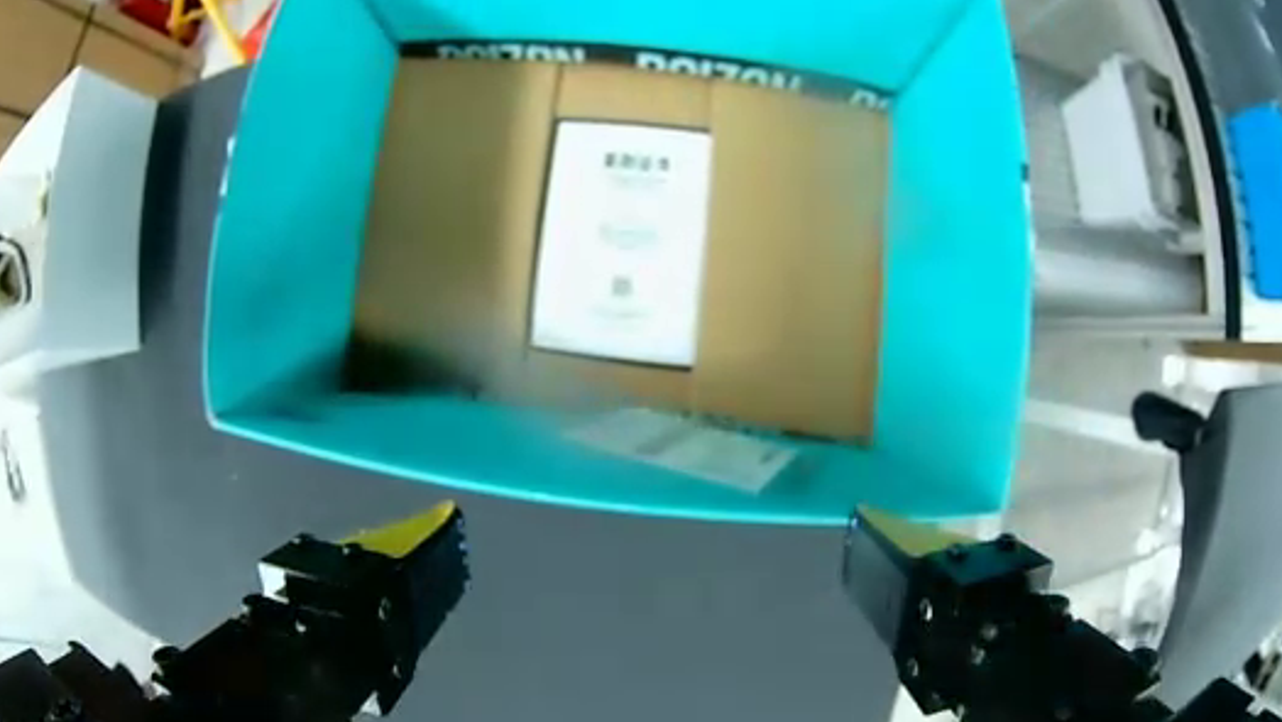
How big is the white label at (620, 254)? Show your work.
True size ≈ 16.3 cm
Edges: (611, 358), (632, 124)
Size in the image = √((632 - 611)² + (358 - 124)²) = 235 px
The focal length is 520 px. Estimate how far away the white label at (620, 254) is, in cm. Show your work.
Depth = focal length × true size / size in the image = 520 × 16.3 / 235 = 36.1 cm
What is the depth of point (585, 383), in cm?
34.3
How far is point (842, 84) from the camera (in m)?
0.32
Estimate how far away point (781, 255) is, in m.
0.34
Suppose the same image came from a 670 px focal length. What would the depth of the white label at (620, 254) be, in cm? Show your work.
Depth = focal length × true size / size in the image = 670 × 16.3 / 235 = 46.5 cm
